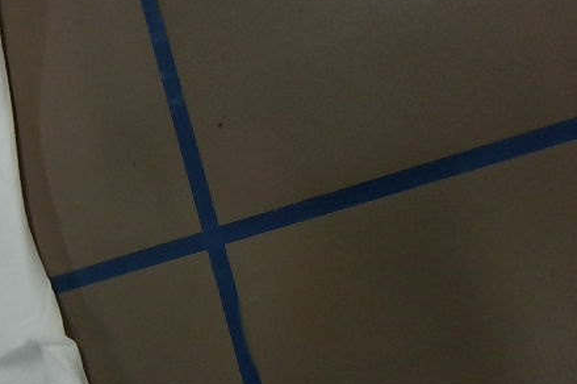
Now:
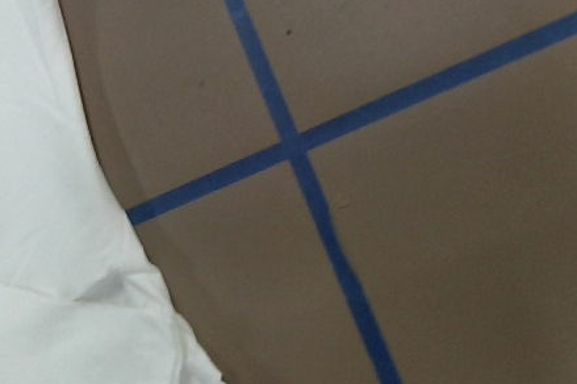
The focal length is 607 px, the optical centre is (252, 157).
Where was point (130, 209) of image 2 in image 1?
[56, 278]
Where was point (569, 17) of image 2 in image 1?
[483, 150]
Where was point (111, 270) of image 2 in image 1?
[29, 339]
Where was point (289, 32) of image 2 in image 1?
[221, 124]
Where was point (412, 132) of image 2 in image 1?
[324, 240]
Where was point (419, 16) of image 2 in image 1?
[344, 128]
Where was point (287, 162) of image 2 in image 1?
[205, 252]
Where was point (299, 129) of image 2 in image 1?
[220, 222]
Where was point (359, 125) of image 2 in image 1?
[276, 226]
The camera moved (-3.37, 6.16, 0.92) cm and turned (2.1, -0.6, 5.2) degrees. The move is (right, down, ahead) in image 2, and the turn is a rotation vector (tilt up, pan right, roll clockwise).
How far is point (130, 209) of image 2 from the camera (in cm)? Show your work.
Same point in image 1: (56, 278)
Lens distortion: small
With the camera's turn undone = (56, 278) rotated by (-2.1, 0.6, -5.2) degrees = (74, 318)
Shift in y = 318 - 209 = 109 px
Pixels from centre = 318 - 157 = 161 px
Depth = (focal length * move down - pixels from centre * move ahead) / shift = (607 * 6.16 - 161 * 0.92) / 109 = (3739.12 - 148.12) / 109 = 3591 / 109 = 32.9 cm
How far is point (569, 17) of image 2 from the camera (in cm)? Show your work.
Same point in image 1: (483, 150)
Lens distortion: small
With the camera's turn undone = (483, 150) rotated by (-2.1, 0.6, -5.2) degrees = (490, 151)
Shift in y = 151 - 17 = 134 px
Pixels from centre = 151 - 157 = -6 px
Depth = (focal length * move down - pixels from centre * move ahead) / shift = (607 * 6.16 - (-6) * 0.92) / 134 = (3739.12 - (-5.52)) / 134 = 3744.64 / 134 = 27.9 cm
